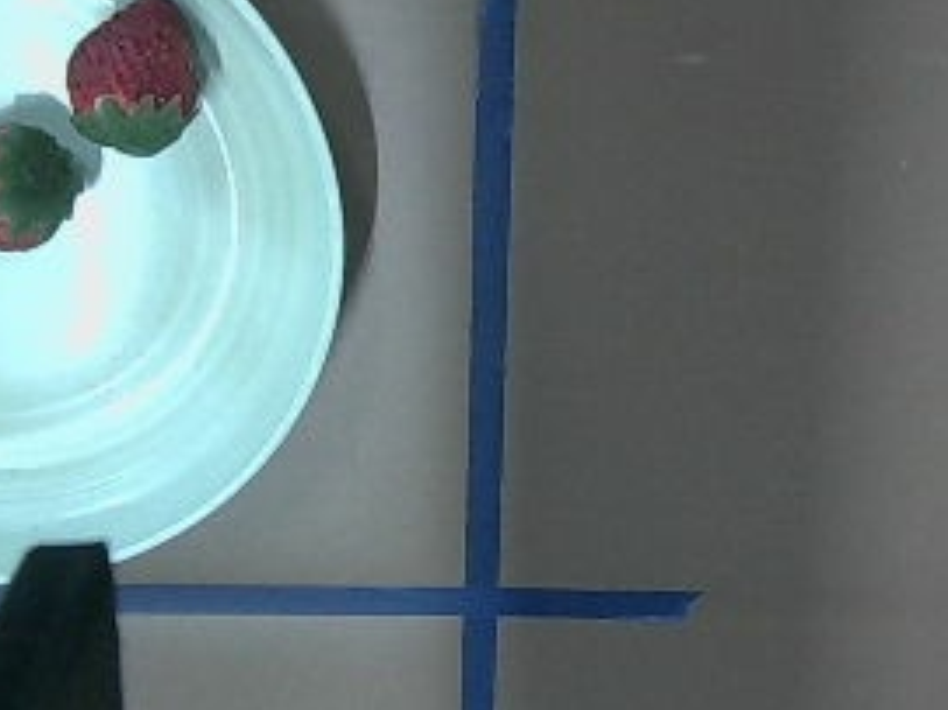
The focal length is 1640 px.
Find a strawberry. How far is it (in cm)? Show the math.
Pixel: (134, 75)
Edge pixels: (75, 124), (194, 44)
Size in pixels = √((194 - 75)² + (124 - 44)²) = 143 px
True size ≈ 3.4 cm
Depth = focal length × true size / size in pixels = 1640 × 3.4 / 143 = 39.0 cm
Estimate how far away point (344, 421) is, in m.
0.454
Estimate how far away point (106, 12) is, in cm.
40.7
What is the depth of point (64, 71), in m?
0.414
